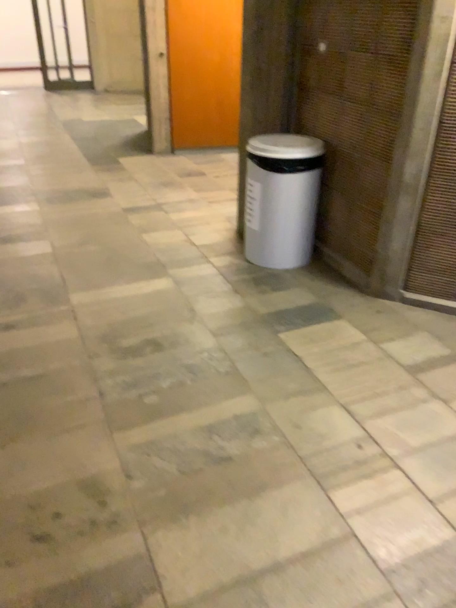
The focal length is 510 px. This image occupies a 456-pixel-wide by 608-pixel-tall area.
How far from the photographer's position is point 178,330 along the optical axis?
257 centimetres

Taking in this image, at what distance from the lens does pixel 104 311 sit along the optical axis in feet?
8.96

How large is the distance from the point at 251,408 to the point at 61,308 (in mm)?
1271

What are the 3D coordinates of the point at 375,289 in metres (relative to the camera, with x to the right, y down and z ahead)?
(0.83, -0.04, 2.86)

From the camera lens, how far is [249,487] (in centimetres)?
172

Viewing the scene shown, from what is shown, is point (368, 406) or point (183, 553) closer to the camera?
point (183, 553)

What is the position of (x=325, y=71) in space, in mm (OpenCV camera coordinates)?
(576, -1325, 2980)

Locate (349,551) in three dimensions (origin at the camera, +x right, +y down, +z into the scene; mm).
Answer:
(364, 755, 1515)

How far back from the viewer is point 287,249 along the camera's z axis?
3.07 meters

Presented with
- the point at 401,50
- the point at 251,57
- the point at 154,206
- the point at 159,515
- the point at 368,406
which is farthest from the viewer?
the point at 154,206

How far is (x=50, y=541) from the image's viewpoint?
1.53 metres

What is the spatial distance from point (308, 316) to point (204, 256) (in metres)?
0.95

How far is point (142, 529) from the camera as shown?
61.8 inches

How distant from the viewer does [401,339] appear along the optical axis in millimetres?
2510

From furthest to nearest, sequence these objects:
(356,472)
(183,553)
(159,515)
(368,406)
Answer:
(368,406)
(356,472)
(159,515)
(183,553)

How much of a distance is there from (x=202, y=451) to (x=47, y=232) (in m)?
2.44

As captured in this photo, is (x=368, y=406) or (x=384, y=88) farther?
(x=384, y=88)

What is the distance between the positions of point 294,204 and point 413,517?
181 cm

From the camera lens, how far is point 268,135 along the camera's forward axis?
3.30 m

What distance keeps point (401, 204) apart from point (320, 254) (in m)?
0.79

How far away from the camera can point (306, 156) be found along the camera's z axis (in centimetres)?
285

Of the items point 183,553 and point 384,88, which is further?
point 384,88

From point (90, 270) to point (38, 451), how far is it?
1.50m
